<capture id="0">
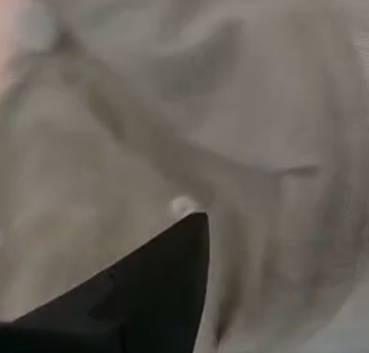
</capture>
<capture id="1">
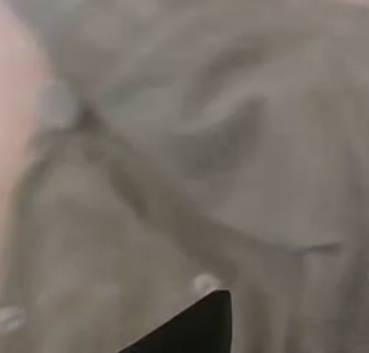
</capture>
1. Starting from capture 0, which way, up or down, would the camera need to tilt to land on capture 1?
up
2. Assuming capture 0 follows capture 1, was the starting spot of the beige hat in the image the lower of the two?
yes
